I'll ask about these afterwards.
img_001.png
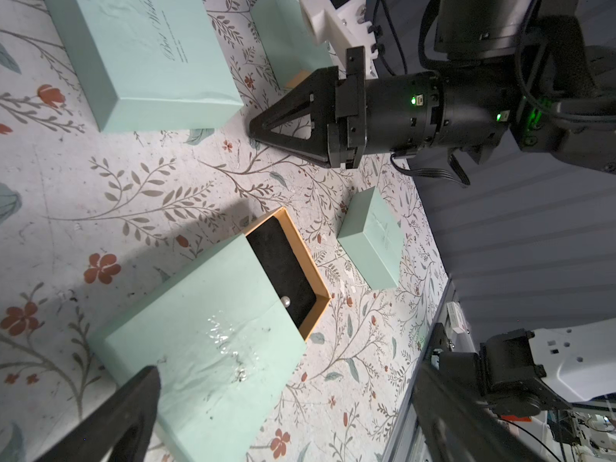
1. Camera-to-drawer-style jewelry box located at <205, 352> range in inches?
5.0 inches
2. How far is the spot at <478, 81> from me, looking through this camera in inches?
7.5 inches
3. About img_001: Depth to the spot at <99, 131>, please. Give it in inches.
5.7 inches
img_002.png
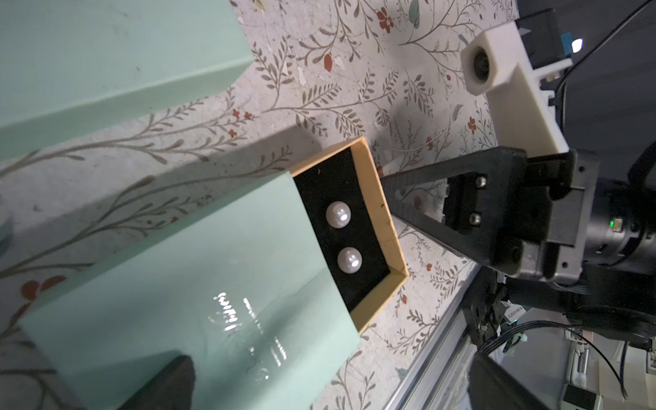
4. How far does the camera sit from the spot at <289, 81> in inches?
6.6 inches
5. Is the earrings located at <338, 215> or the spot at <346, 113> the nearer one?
the earrings located at <338, 215>
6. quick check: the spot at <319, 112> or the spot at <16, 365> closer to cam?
the spot at <16, 365>
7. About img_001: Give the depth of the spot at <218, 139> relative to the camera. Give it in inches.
8.5 inches
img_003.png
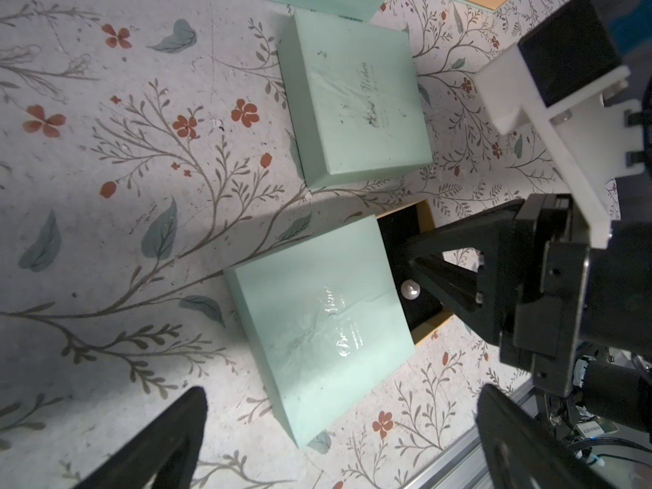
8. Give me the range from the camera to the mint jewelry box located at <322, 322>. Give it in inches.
5.9 inches
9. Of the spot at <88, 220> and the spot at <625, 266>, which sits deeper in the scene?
the spot at <88, 220>
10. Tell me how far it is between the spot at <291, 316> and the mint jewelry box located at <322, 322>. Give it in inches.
0.7 inches
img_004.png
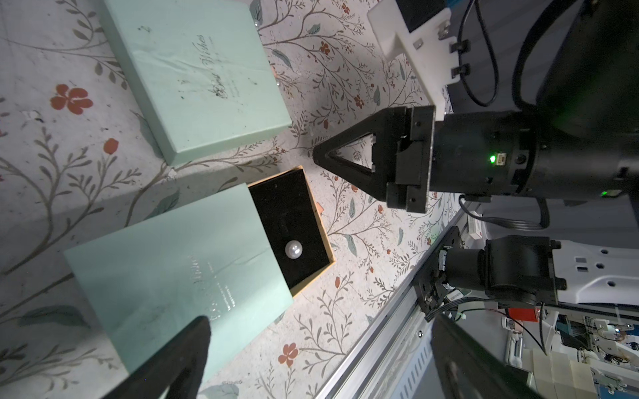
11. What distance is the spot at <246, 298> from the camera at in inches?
5.8 inches
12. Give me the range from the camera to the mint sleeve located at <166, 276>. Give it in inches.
4.8 inches
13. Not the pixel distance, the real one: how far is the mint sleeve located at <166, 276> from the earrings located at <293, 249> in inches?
3.2 inches
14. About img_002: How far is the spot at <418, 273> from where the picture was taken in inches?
9.6 inches
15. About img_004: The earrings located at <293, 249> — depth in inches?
6.9 inches
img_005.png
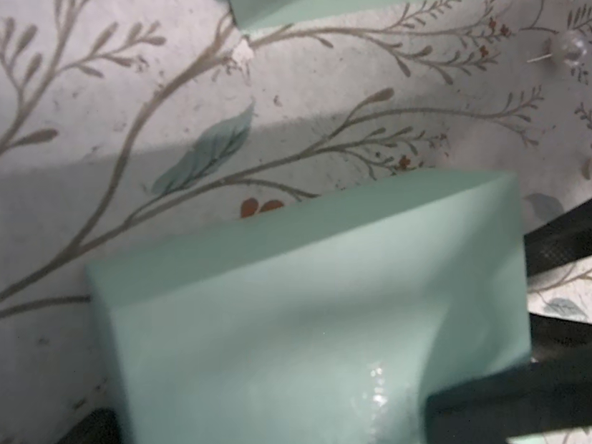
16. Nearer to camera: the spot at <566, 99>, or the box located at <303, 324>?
the box located at <303, 324>
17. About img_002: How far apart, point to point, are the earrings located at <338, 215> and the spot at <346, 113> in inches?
2.9 inches
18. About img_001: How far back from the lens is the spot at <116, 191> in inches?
5.7 inches
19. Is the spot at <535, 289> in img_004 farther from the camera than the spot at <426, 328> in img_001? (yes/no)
no
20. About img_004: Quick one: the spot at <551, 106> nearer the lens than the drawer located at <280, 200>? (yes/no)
yes
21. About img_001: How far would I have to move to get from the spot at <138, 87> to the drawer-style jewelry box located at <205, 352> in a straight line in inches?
5.4 inches
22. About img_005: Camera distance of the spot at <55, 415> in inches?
4.2 inches
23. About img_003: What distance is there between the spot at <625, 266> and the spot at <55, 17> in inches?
10.7 inches
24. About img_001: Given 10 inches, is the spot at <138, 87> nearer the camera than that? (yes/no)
yes
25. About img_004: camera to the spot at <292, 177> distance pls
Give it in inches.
7.1 inches
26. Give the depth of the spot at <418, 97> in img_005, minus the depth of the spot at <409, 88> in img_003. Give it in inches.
-2.3 inches
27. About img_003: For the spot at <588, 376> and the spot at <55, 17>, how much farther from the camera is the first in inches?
7.3 inches
